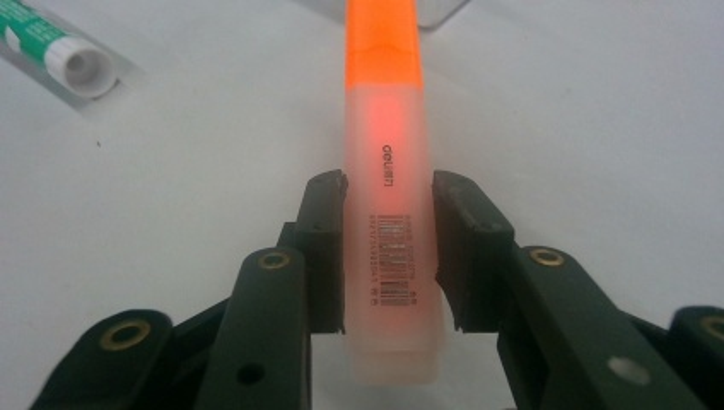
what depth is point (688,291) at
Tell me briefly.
Roughly 0.132 m.
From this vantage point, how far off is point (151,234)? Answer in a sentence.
I'd estimate 0.151 m.
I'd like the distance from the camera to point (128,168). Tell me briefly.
About 0.167 m from the camera.
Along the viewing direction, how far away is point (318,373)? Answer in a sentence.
It's roughly 0.125 m from the lens.
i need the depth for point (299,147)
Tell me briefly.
Close to 0.169 m.
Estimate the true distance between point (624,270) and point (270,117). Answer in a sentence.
That's roughly 0.161 m.
